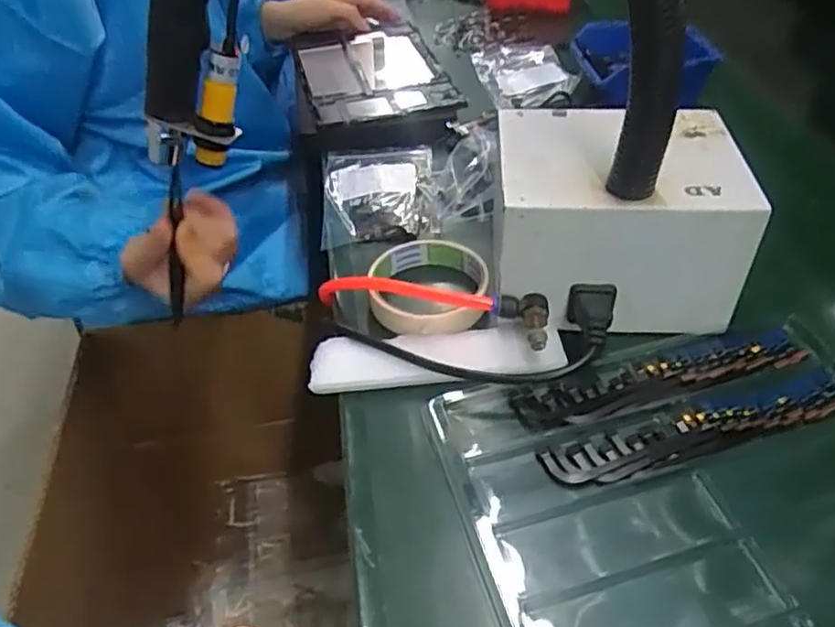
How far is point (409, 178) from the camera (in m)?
0.566
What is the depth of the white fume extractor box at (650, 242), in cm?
45.5
